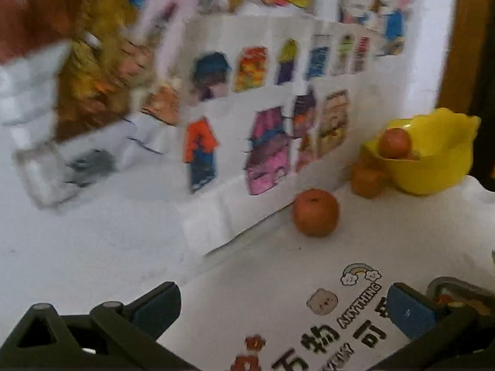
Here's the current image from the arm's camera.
The vertical direction in the picture that takes the yellow bowl @ (x=444, y=135) to the apple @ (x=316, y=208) is down.
The yellow bowl @ (x=444, y=135) sits, compared with the apple, to the right in the photo.
